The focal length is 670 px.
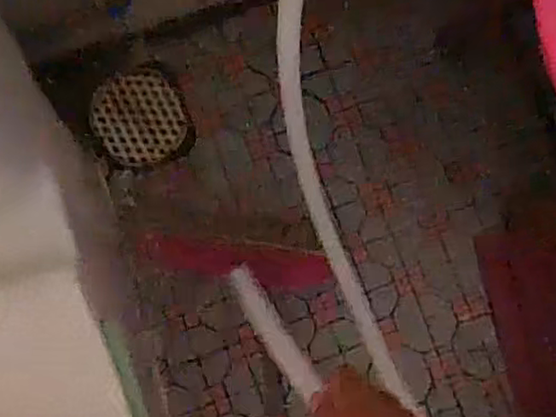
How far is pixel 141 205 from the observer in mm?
916

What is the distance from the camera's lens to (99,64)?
35.48 inches

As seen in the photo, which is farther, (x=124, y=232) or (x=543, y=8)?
(x=124, y=232)

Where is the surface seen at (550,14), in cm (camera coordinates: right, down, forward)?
(20.6, -14.8, 51.5)

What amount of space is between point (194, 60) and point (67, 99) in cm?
18.2

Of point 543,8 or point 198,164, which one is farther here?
point 198,164

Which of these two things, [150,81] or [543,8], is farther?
[150,81]

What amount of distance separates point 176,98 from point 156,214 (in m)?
0.164

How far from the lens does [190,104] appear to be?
36.35 inches

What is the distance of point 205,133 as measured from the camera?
92.6cm

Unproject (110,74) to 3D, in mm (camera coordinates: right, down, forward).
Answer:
(-232, -185, 908)

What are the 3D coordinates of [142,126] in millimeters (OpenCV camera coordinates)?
(-188, -114, 919)

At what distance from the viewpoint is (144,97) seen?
0.917m

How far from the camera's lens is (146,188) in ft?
3.008

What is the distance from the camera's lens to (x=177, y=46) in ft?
2.990

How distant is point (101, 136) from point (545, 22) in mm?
599

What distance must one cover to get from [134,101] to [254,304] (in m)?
0.457

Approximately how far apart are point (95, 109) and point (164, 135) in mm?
100

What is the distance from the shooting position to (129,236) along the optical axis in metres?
0.910

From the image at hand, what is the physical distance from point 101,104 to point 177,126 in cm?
10.9

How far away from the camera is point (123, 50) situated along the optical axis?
907mm
